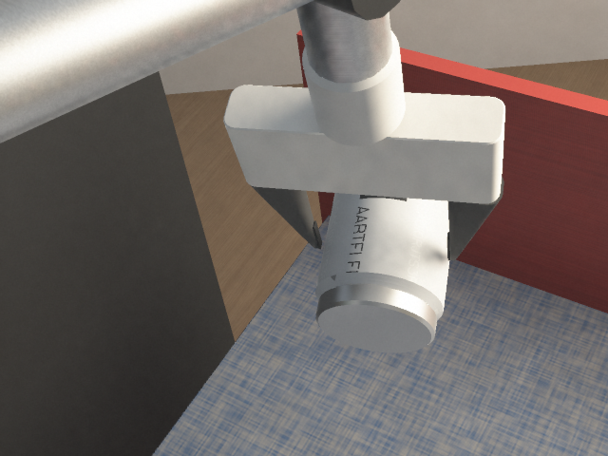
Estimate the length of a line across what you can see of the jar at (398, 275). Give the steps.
Actual span ≈ 8.4 cm
Edge pixels: (319, 269), (447, 279)
Span in the image = √((447 − 319)² + (279 − 269)²) = 128 px
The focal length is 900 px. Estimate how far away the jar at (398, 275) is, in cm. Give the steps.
Distance = focal length × actual span ÷ span in the image = 900 × 8.4 ÷ 128 = 59.1 cm
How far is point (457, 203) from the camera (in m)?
0.514
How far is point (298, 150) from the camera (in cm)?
49.0
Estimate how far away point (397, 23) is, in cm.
250.8
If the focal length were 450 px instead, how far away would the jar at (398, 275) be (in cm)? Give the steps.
Distance = focal length × actual span ÷ span in the image = 450 × 8.4 ÷ 128 = 29.5 cm
